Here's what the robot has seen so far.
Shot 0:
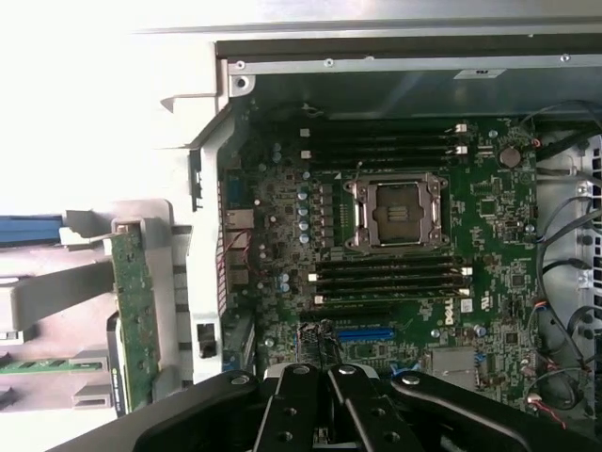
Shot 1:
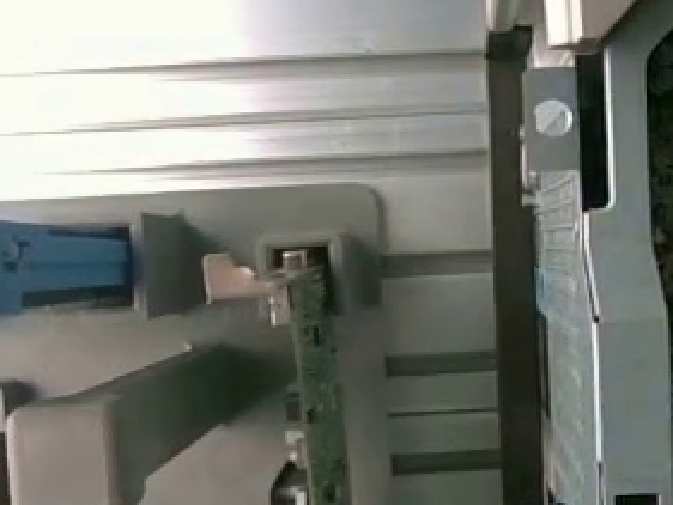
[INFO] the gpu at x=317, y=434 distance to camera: 309 mm
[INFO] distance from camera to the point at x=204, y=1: 387 mm
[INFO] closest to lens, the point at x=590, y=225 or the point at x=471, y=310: the point at x=590, y=225
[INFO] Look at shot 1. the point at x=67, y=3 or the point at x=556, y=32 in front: the point at x=556, y=32
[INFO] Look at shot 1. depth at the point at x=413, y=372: 377 mm
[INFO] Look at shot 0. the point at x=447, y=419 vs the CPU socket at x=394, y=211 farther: the CPU socket at x=394, y=211
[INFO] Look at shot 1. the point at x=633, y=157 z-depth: 216 mm
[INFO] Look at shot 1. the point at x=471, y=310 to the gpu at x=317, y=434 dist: 94 mm
